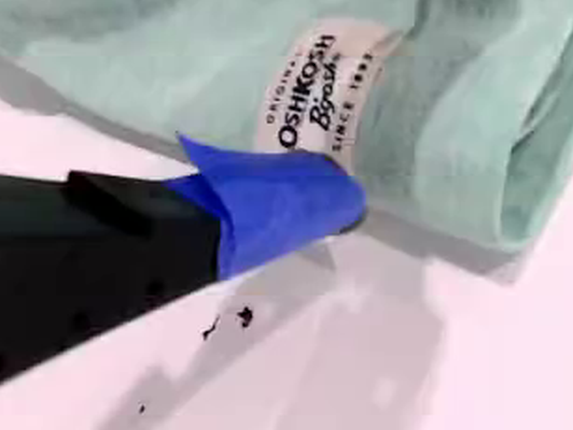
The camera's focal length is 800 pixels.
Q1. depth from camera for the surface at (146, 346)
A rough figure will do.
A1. Roughly 6 inches.

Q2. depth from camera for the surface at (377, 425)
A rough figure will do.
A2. Roughly 5 inches.

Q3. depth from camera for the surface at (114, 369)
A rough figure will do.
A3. Roughly 6 inches.

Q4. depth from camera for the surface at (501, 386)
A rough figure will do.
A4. Roughly 5 inches.

